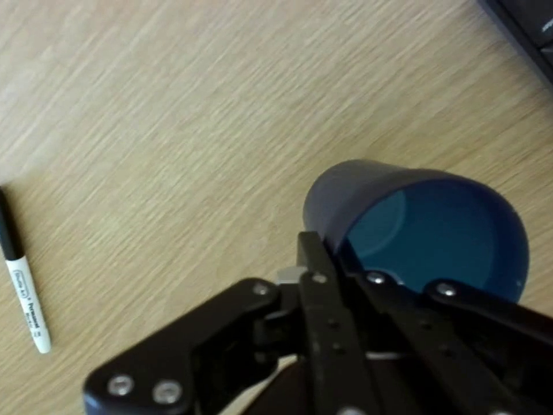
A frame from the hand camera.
1. Is point (330, 349) more in the foreground than point (413, 125)?
yes
2. Estimate the camera's range to point (118, 79). Measure in centimeters.
24 centimetres
3. Give me the range from the camera to point (127, 58). Measure in centimeters.
24 centimetres
4. Give me the range from the camera to point (492, 355). Measure in centimeters.
11 centimetres
5. how far away is point (271, 173) from the camera in this shot
Measure in centimeters.
27 centimetres
6. From where this photo was taken, how far away is point (57, 282)? Measure in centimeters.
30 centimetres
